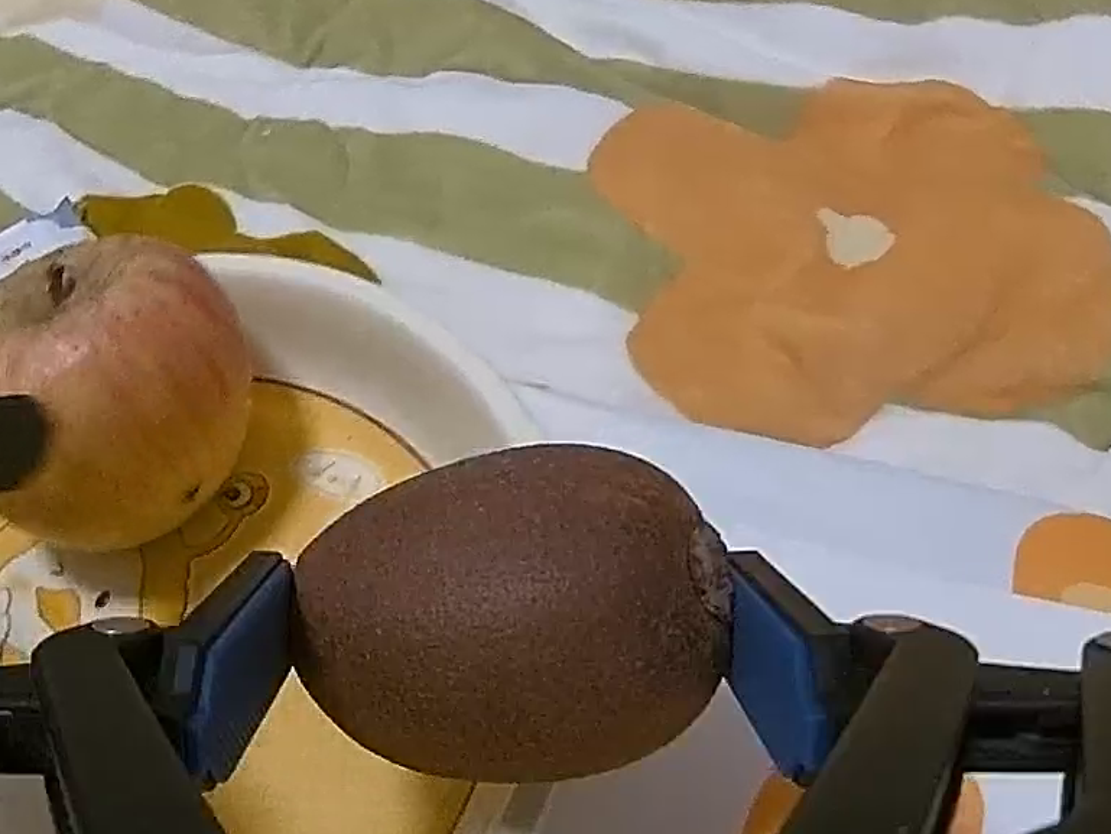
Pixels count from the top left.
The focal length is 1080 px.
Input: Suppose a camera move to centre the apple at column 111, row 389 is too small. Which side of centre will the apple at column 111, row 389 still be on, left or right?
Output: left
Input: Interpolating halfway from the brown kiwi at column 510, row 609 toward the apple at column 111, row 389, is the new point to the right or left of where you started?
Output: left
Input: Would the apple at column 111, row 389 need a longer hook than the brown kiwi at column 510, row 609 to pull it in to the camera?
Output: yes
